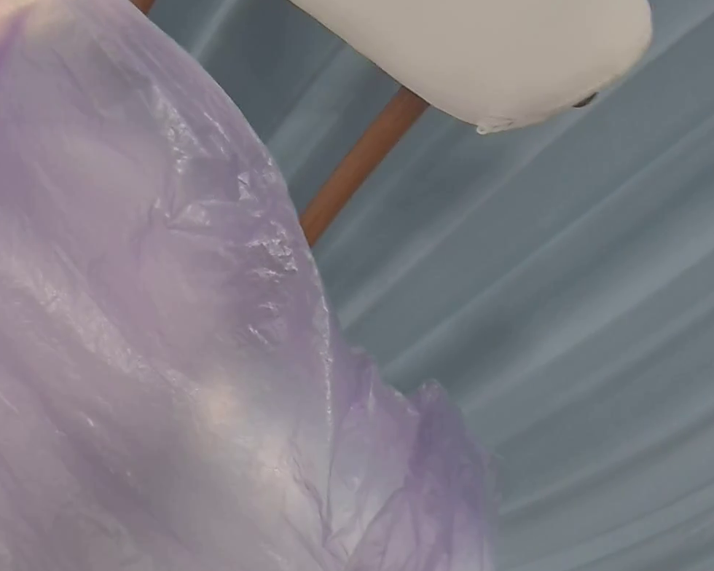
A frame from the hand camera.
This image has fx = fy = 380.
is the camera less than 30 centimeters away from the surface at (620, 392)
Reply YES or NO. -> NO
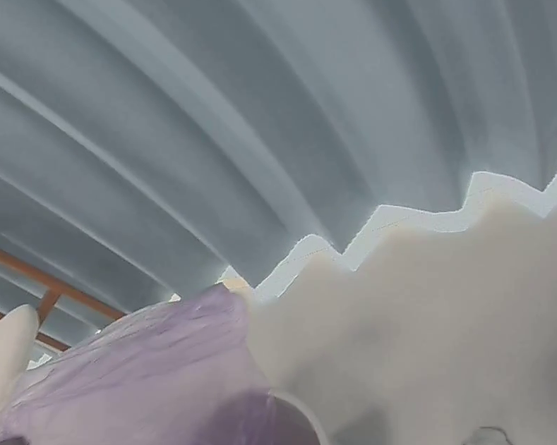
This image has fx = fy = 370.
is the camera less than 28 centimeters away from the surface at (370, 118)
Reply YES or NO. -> NO
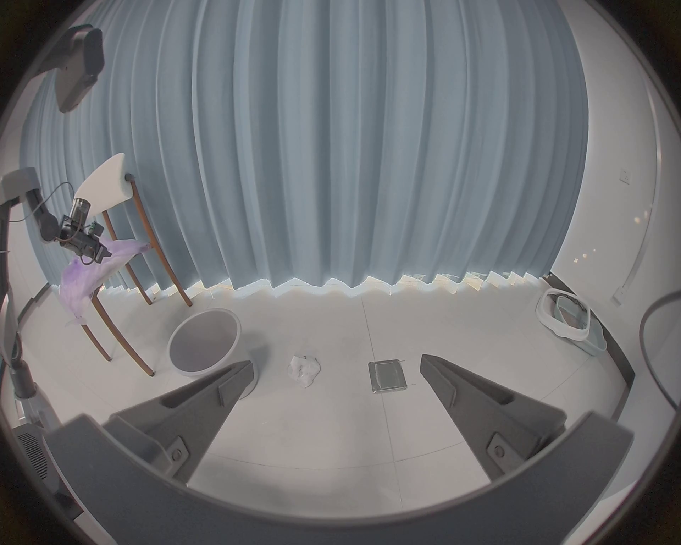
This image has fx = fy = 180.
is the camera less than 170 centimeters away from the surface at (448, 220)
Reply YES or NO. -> YES
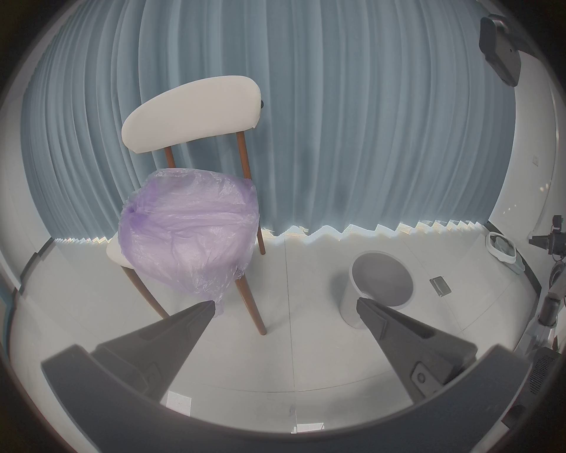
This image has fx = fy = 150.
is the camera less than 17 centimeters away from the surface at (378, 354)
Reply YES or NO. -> NO
